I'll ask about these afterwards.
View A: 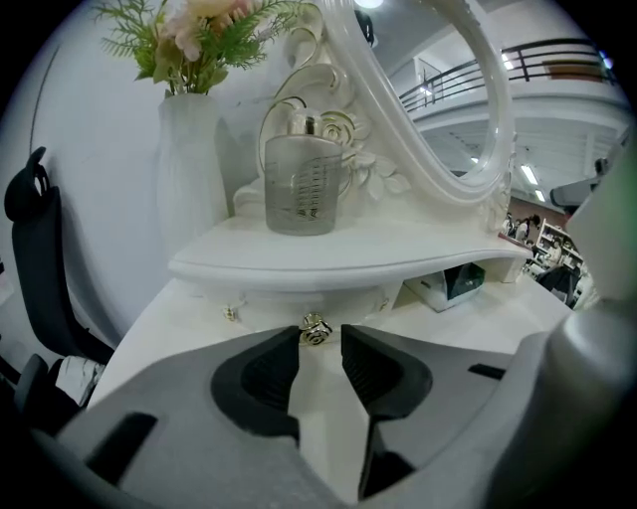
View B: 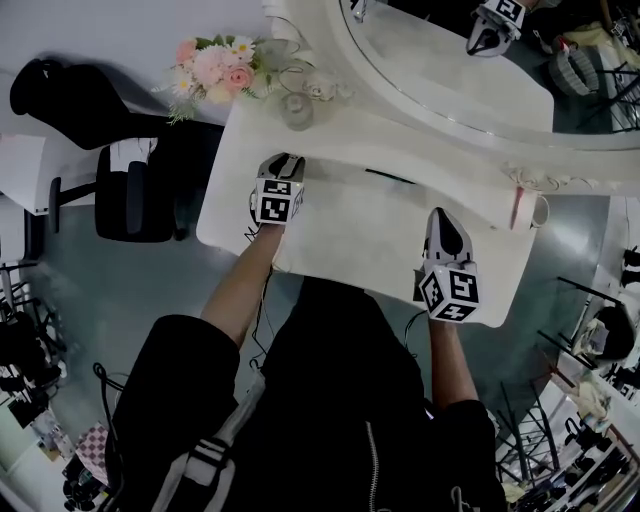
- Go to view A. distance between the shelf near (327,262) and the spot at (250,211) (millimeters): 148
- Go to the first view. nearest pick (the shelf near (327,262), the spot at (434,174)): shelf near (327,262)
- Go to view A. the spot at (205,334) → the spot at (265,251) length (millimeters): 123
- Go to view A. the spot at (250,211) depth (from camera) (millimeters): 182
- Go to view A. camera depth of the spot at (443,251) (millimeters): 112
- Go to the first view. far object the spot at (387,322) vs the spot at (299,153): spot at (387,322)
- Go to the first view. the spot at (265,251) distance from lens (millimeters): 94
